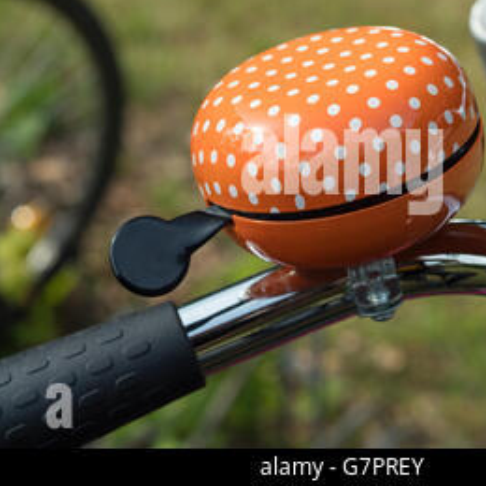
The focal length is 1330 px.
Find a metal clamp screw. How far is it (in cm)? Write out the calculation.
Location: (374, 288)
Opposite edges: (371, 262), (380, 320)
Apparent span = sqrt((380 - 371)^2 + (320 - 262)^2) = 59 px
Actual span ≈ 1.7 cm
Distance = focal length * actual span / apparent span = 1330 * 1.7 / 59 = 38.3 cm
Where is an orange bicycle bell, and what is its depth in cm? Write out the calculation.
Location: (320, 157)
Opposite edges: (111, 255), (470, 90)
Apparent span = sqrt((470 - 111)^2 + (255 - 90)^2) = 395 px
Actual span ≈ 10.9 cm
Distance = focal length * actual span / apparent span = 1330 * 10.9 / 395 = 36.7 cm
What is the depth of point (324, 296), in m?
0.40
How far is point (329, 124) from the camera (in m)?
0.36
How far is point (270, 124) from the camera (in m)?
0.36
